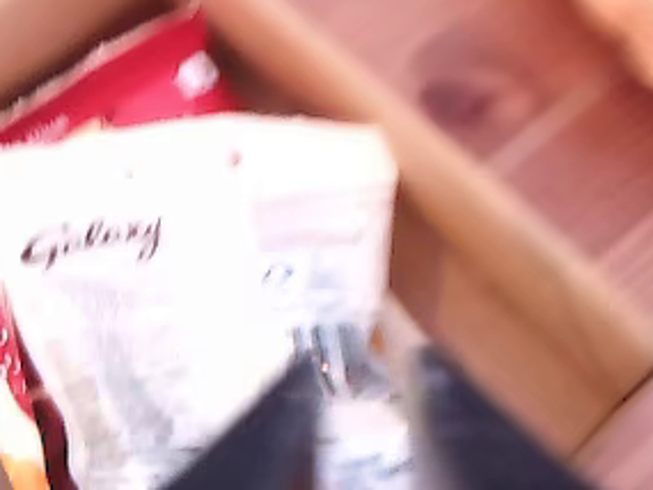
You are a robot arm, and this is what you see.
Say the depth of the white bag located at x=156, y=305. Answer: Approximately 11.2 inches
Say the depth of the spot at pixel x=168, y=452. Answer: Approximately 10.7 inches
Say the depth of the red bag located at x=113, y=108. Answer: Approximately 12.5 inches
Say the depth of the spot at pixel x=516, y=257. Answer: Approximately 10.7 inches
Say the depth of the spot at pixel x=459, y=294. Answer: Approximately 12.6 inches
Say the depth of the spot at pixel x=260, y=28. Answer: Approximately 11.8 inches
Under 6 inches from the camera, the spot at pixel x=292, y=40? Answer: No
